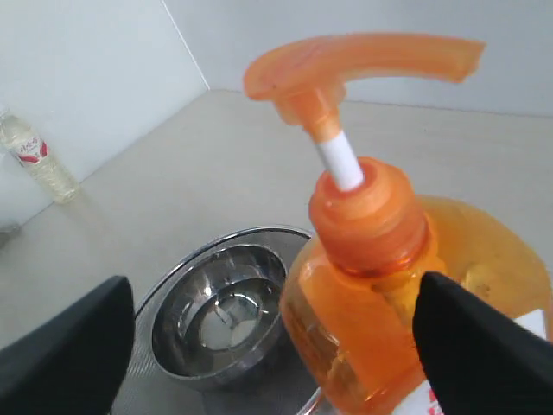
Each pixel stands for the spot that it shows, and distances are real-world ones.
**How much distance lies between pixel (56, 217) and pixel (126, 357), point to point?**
35.2 inches.

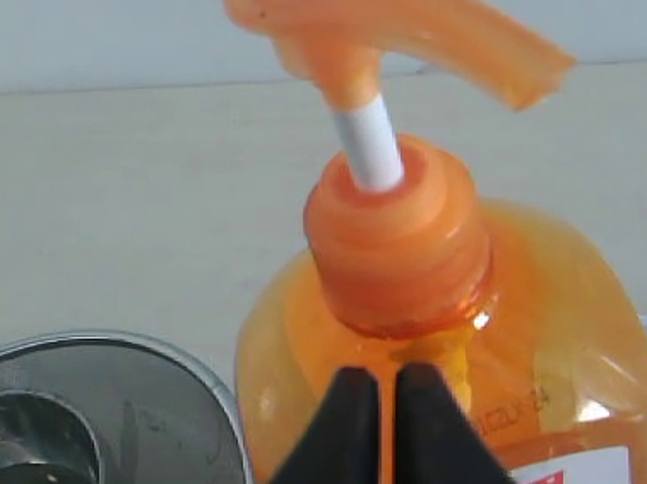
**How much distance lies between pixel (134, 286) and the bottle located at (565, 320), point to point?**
16.7 inches.

